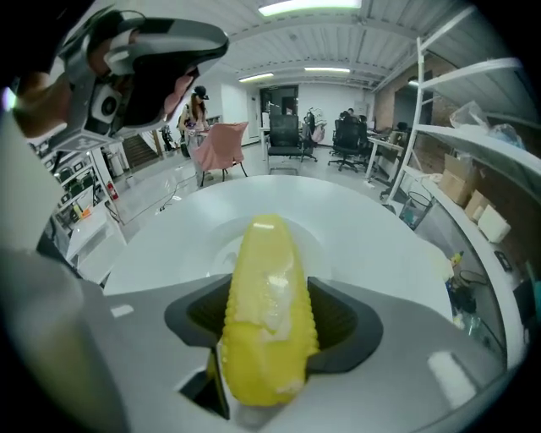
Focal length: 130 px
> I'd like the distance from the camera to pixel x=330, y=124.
389.7 cm
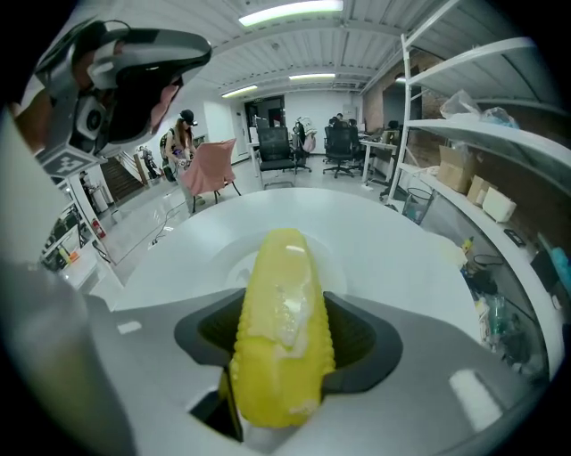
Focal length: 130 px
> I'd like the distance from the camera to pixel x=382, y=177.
239.4 cm
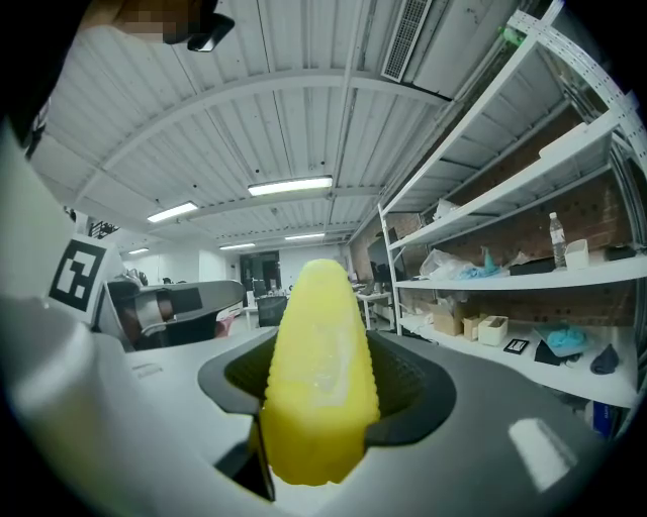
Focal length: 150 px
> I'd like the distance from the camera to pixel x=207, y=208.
253.3 cm
